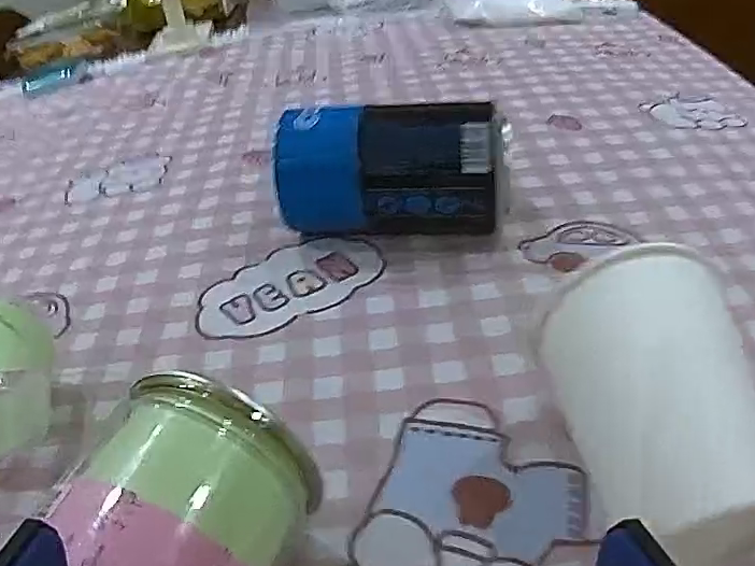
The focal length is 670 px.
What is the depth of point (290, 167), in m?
0.312
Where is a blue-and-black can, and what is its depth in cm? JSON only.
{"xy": [345, 166], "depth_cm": 30.5}
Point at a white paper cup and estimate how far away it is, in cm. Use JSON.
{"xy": [639, 345], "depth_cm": 17.6}
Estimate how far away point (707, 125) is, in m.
0.403
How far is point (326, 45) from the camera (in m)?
0.624
